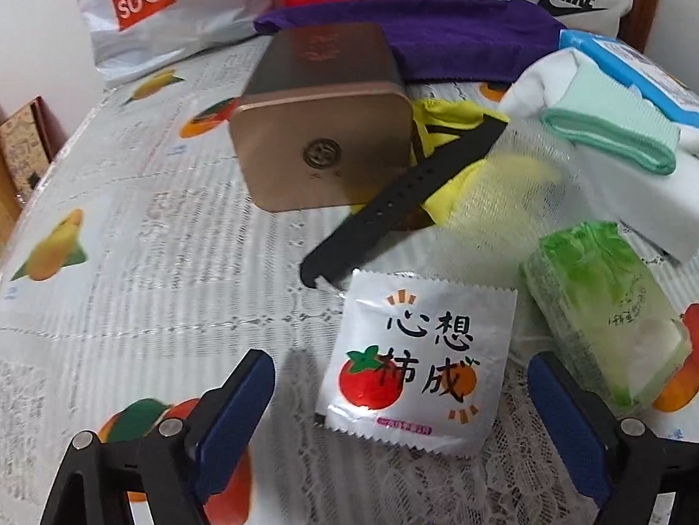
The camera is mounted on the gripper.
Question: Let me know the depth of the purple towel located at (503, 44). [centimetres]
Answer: Around 24.9 cm

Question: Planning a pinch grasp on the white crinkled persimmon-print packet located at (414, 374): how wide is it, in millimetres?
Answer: Around 62 mm

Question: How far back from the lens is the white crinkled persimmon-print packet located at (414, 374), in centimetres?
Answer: Around 11.5 cm

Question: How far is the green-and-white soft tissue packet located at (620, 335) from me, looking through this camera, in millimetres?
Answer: Around 108 mm

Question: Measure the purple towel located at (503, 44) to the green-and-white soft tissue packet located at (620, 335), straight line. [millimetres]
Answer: Around 253 mm

